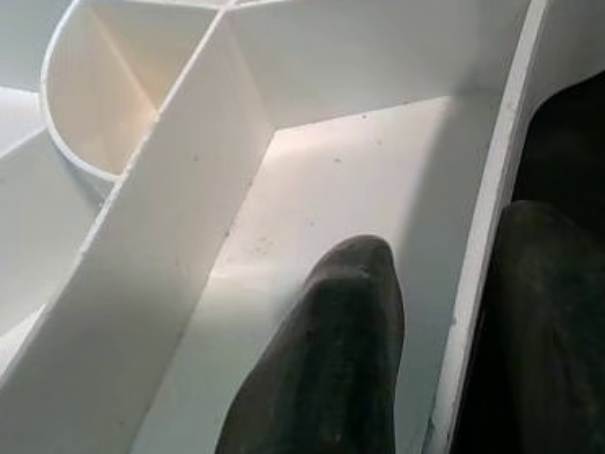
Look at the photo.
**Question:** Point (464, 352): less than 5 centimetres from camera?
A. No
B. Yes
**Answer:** A

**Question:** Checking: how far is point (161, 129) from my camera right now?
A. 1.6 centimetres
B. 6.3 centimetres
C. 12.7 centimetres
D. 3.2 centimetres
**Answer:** C

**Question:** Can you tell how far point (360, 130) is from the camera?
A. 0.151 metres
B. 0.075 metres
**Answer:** A

